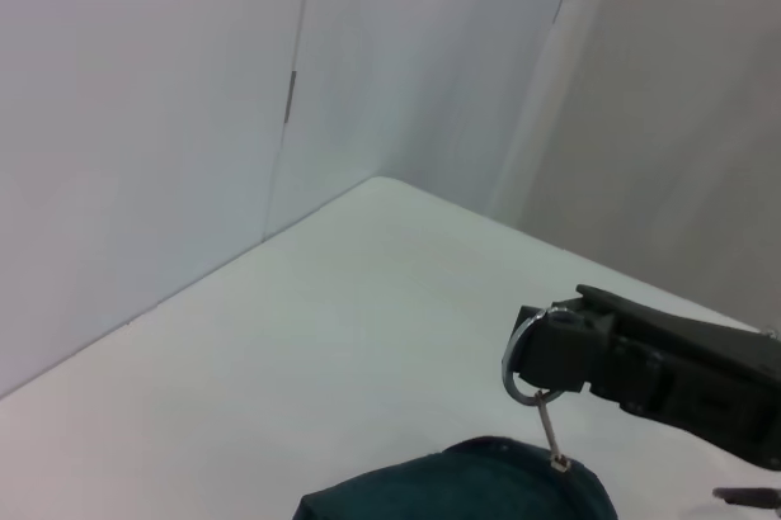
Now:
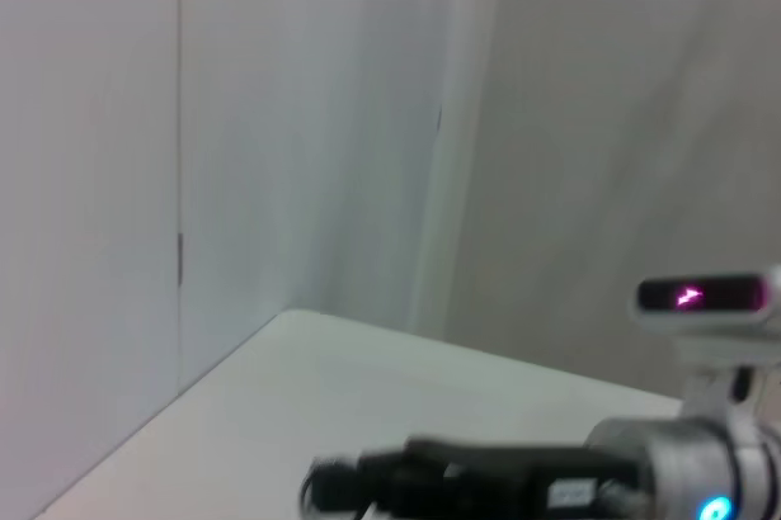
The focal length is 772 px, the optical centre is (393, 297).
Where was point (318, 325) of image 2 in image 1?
[406, 197]
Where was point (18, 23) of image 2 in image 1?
out of view
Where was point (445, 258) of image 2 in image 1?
[534, 157]
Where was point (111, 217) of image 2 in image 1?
[232, 38]
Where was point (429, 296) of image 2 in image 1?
[511, 194]
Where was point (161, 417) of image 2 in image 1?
[247, 257]
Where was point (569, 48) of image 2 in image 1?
out of view
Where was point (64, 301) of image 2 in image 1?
[176, 116]
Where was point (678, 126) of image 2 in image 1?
out of view
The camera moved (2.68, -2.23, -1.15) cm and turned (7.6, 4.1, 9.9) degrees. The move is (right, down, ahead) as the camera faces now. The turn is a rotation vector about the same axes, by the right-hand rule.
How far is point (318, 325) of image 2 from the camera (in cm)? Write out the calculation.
Same point in image 1: (406, 197)
Lens distortion: small
Without the rotation = (406, 197) rotated by (-7.6, -4.1, -9.9) degrees = (343, 303)
Shift in x = 343 - 318 = 25 px
Pixels from centre = 343 - 393 = -50 px
Depth = (focal length × move right - pixels from centre × move ahead) / shift = (772 × 2.68 - (-50) × (-1.15)) / 25 = (2068.96 - 57.5) / 25 = 2011.46 / 25 = 80.5 cm
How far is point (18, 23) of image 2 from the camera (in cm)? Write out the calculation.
Same point in image 1: out of view, so can't triangulate
Depth by eye ≈ 38.7 cm
